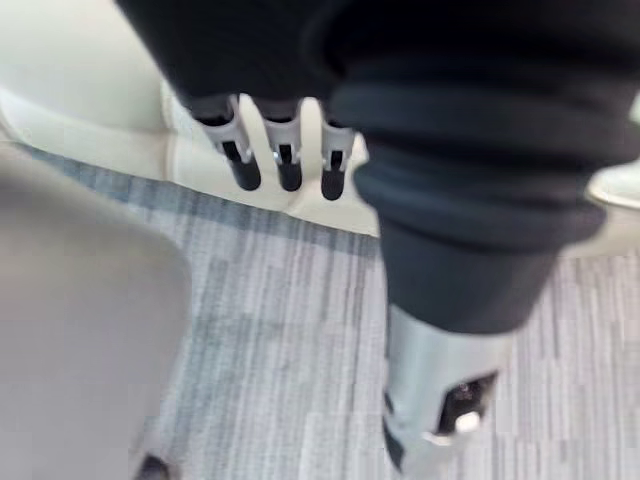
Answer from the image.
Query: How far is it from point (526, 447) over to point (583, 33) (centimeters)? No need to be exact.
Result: 115 centimeters
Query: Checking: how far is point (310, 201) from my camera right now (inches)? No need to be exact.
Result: 20 inches
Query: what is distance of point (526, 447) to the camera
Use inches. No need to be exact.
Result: 34 inches
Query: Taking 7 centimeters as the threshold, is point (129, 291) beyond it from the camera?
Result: yes
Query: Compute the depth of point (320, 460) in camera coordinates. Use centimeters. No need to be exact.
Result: 64 centimeters
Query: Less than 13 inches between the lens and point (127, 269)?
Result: yes
